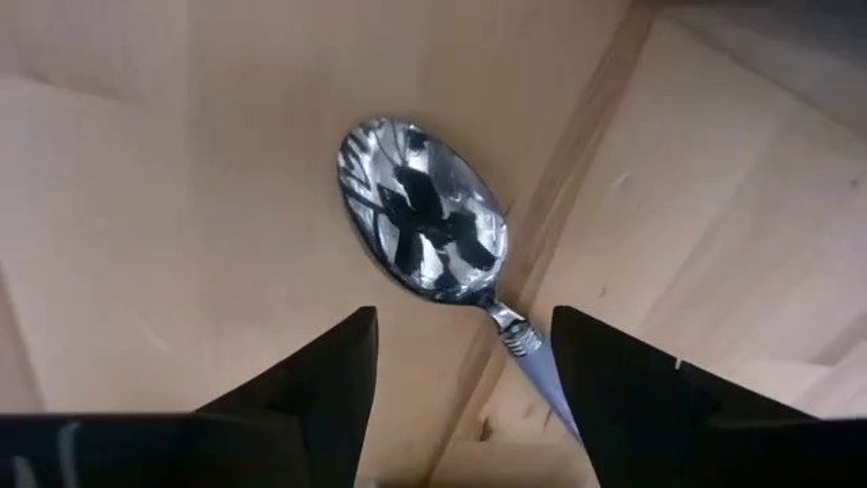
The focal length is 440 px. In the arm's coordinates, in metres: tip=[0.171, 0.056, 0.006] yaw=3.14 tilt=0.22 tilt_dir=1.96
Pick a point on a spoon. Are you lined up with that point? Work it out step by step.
Spoon: at (421, 222)
Going straight down, the gripper lands at: (465, 291)
Gap right in the picture ≈ -0.012 m
Gap up in the picture ≈ 0.020 m
Picture right, in the arm's axes = (cos(yaw), sin(yaw)) = (cos(3.14), sin(3.14)) = (-1.000, 0.002)
Picture up, in the arm's axes = (-sin(yaw), cos(yaw)) = (-0.002, -1.000)
Move = gap right × picture right + gap up × picture up = -0.012 × (-1.000, 0.002) + 0.020 × (-0.002, -1.000) = (0.012, -0.020) m
Goal = tip + move = (0.171, 0.056) + (0.012, -0.020) = (0.183, 0.036) m
Distance to move = √(0.012² + (-0.020)²) = 0.023 m
Lined up (within 0.02 m)? 0.023 ≥ 0.02, so no
